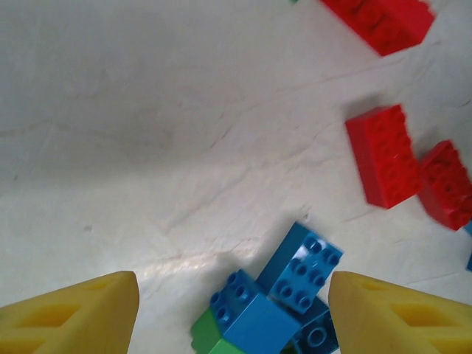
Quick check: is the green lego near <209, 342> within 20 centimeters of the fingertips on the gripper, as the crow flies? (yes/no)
yes
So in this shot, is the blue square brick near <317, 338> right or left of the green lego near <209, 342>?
right
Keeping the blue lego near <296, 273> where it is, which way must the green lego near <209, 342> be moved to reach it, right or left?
right
